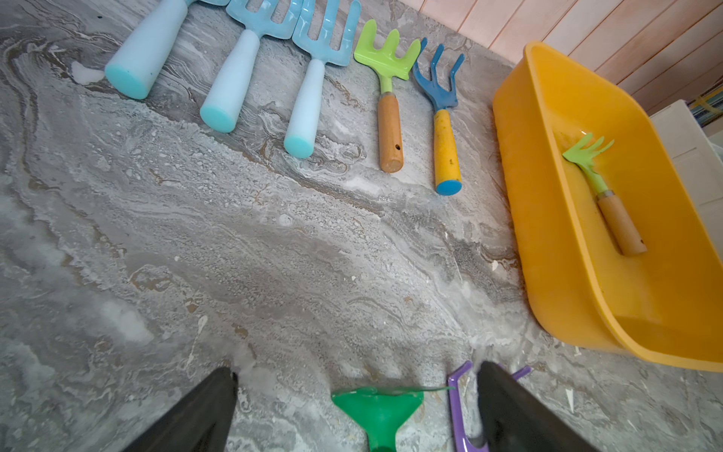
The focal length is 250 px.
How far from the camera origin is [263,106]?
234 mm

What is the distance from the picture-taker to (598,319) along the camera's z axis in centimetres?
18.4

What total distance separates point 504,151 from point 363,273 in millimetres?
234

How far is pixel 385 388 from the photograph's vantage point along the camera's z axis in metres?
0.183

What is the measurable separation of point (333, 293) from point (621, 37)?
65.5 cm

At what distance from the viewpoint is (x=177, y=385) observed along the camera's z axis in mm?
148

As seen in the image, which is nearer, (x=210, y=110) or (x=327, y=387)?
(x=327, y=387)

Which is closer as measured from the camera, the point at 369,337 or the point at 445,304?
the point at 369,337

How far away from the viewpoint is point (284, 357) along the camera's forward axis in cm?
17.1

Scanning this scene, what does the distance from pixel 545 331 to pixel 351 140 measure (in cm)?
26.5

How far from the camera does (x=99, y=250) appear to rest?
0.157 metres

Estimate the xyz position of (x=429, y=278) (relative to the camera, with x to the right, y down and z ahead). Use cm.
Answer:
(6.7, 4.1, 23.0)

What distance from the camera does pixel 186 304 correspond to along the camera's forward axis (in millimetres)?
163

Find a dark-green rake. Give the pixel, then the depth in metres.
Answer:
[379,407], 0.171 metres

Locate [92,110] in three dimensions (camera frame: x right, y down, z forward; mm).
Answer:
(-192, -81, 184)

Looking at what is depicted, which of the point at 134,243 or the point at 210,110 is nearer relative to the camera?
the point at 134,243

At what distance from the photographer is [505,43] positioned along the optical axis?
0.459m

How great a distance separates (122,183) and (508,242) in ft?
1.142
